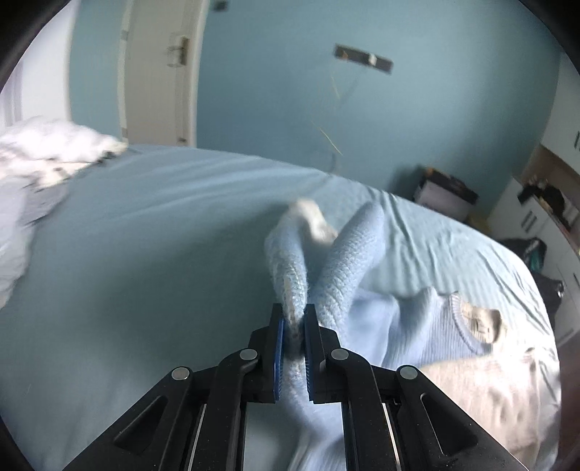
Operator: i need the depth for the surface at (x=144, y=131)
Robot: 133.7 cm
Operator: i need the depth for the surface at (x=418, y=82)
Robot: 81.2 cm
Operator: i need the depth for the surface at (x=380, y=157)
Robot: 121.0 cm
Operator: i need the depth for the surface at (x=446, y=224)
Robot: 54.7 cm
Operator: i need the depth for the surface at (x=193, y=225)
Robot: 36.3 cm
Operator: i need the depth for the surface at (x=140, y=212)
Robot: 35.8 cm
